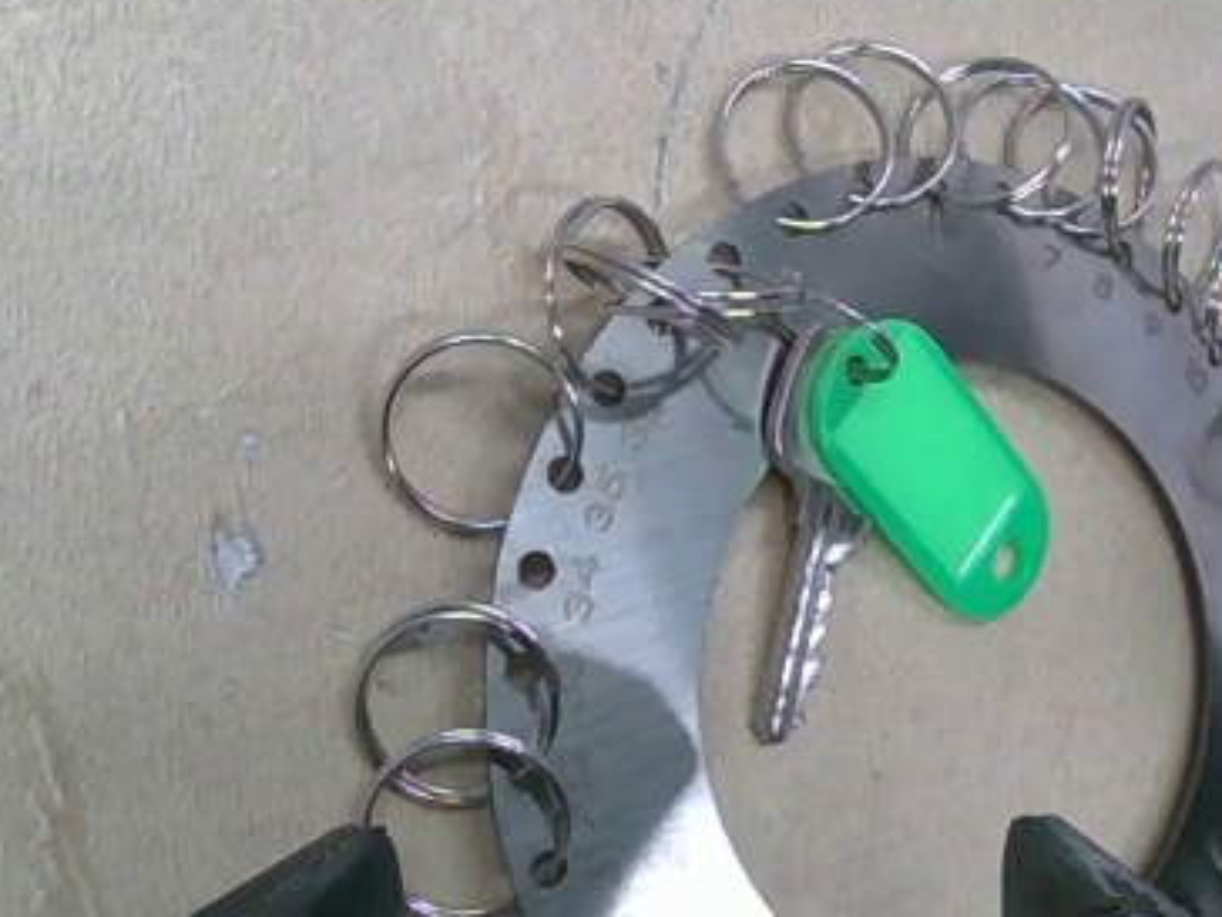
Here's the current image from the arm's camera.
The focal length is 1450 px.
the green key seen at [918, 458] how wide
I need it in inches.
0.9 in.
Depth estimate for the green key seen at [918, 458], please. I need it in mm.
186 mm.
